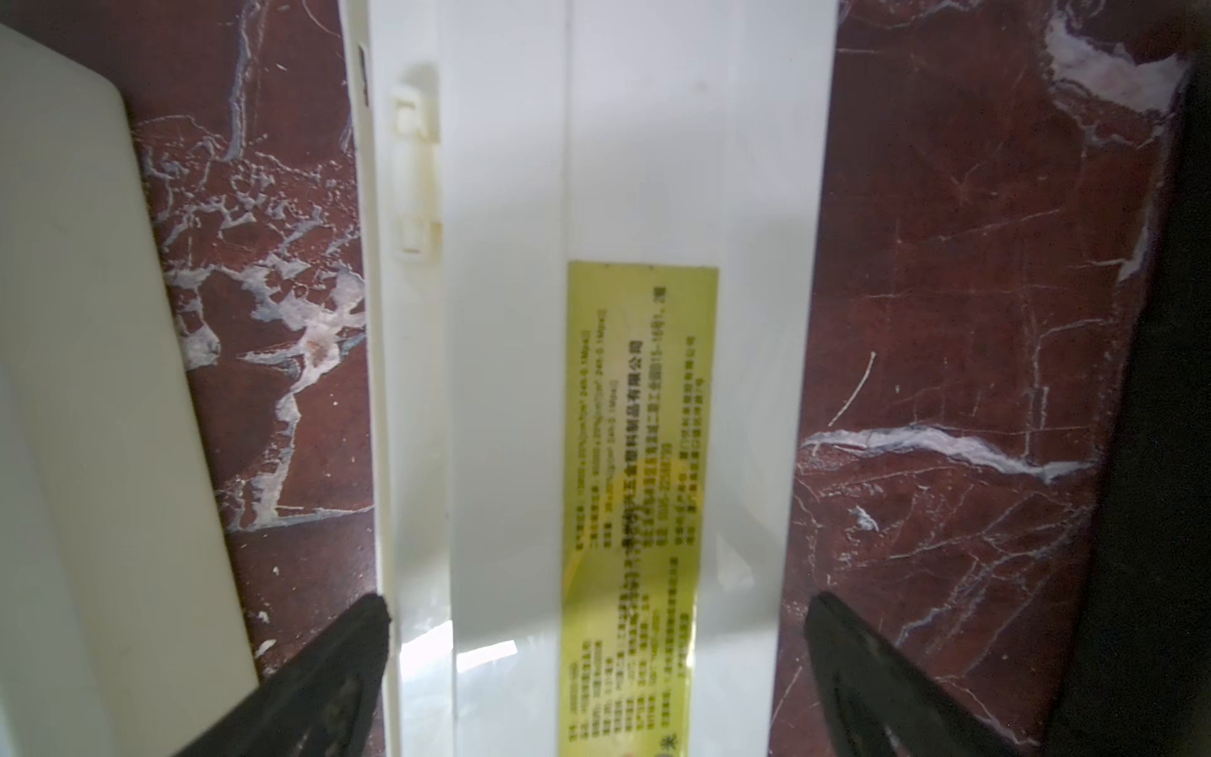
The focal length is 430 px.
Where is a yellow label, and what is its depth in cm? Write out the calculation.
Location: (641, 311)
Edges: (564, 509), (702, 515)
Apparent size = √((702 − 564)² + (515 − 509)²) = 138 px
Real size ≈ 2.8 cm
Depth = focal length × real size ÷ apparent size = 430 × 2.8 ÷ 138 = 8.7 cm
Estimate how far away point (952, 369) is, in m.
0.182
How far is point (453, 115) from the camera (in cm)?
7.2
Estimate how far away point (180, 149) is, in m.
0.161
